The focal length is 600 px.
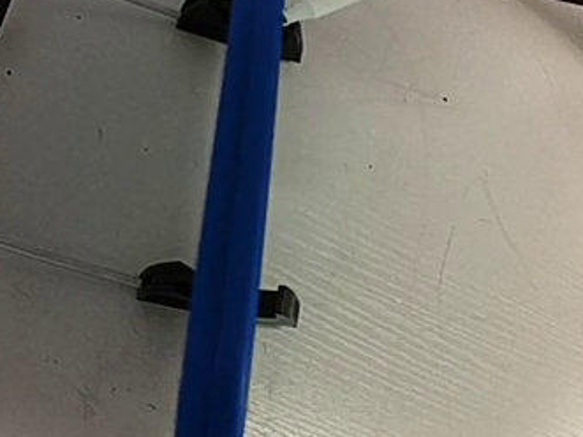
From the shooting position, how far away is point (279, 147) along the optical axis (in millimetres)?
325

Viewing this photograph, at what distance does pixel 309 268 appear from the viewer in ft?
1.006

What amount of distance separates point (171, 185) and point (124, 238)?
0.037 metres

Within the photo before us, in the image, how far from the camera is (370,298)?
317mm

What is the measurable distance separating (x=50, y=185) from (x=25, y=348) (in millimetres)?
77

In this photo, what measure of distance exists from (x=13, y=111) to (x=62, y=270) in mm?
84

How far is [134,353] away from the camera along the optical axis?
0.834 ft

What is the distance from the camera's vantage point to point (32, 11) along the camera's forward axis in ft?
0.947

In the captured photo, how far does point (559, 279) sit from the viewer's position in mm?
389

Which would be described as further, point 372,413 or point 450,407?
point 450,407

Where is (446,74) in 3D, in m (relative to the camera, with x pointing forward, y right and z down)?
(0.408, 0.111, -0.100)

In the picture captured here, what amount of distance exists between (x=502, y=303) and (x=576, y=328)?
0.243ft

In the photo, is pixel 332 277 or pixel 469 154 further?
pixel 469 154

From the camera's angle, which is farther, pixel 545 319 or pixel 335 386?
pixel 545 319

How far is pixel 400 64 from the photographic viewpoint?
39.2 cm

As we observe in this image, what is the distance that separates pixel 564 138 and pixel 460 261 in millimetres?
175

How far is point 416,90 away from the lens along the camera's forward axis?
388mm

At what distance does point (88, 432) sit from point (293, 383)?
0.099 m

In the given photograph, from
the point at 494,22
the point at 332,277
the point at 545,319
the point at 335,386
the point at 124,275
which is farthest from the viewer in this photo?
the point at 494,22

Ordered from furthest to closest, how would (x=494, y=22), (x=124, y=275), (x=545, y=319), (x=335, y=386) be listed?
1. (x=494, y=22)
2. (x=545, y=319)
3. (x=335, y=386)
4. (x=124, y=275)

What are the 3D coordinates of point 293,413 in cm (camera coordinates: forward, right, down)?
(27.6, 0.2, 9.3)

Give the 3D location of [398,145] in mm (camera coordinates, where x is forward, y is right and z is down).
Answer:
(364, 66, -44)

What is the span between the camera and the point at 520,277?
1.218 feet
